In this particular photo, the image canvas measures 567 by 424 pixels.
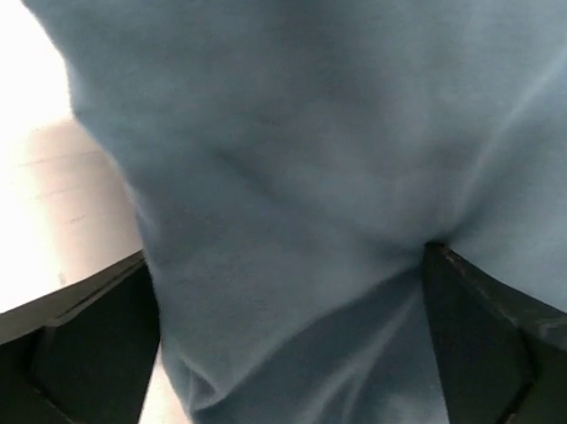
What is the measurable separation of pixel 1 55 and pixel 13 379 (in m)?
0.082

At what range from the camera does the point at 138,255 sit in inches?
5.18

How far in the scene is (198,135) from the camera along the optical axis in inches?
4.38

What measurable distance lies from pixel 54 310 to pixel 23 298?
71 mm

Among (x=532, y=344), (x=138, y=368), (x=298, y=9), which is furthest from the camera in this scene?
(x=138, y=368)

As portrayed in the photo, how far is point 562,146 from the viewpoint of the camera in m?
0.123

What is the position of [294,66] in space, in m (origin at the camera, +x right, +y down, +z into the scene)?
(0.003, -0.032, 0.108)

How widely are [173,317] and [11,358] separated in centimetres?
5.7

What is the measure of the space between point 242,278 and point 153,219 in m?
0.027

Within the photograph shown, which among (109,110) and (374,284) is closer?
(109,110)

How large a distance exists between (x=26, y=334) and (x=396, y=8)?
0.094 meters

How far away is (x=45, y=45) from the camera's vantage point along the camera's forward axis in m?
0.120

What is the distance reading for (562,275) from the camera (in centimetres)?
14.3

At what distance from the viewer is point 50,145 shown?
5.21 inches

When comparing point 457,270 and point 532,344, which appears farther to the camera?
point 457,270

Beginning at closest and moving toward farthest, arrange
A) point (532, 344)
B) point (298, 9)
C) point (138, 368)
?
point (532, 344), point (298, 9), point (138, 368)

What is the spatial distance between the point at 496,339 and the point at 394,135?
5.3 cm

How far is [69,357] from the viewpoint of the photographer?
0.298 feet

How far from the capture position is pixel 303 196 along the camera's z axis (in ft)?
0.401

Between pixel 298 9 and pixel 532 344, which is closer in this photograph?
pixel 532 344

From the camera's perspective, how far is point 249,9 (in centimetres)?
10.1

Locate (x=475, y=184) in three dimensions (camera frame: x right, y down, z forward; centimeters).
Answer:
(5.1, -0.7, 12.6)

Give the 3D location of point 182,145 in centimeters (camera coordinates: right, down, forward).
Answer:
(-2.3, -1.5, 11.2)
